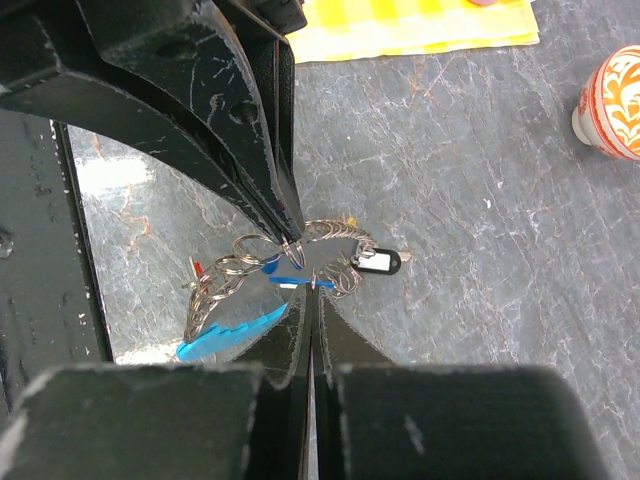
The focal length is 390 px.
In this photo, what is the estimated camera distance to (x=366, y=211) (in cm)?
34.6

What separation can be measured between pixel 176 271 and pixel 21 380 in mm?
122

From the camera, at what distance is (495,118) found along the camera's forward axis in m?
0.40

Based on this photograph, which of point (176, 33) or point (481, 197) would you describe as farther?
point (481, 197)

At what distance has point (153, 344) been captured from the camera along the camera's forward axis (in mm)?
288

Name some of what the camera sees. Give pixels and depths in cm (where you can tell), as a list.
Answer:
- blue crescent fob (225, 339)
- black-and-white tag (375, 262): 33.7 cm
- yellowish tag (350, 219)

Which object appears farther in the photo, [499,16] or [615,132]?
[499,16]

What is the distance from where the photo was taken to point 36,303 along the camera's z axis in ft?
0.88

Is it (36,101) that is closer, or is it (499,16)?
(36,101)

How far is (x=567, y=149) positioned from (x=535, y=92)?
7.1 cm

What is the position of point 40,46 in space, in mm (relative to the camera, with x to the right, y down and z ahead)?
(-50, -35, 70)

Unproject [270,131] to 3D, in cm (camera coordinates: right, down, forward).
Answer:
(-1.7, -4.0, 14.3)

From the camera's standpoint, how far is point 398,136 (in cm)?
36.1

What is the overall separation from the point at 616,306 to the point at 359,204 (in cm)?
31.6

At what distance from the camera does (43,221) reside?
27.3 cm

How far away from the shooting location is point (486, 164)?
1.270 ft

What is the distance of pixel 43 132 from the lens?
0.28 metres

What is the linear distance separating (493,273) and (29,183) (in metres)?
0.40
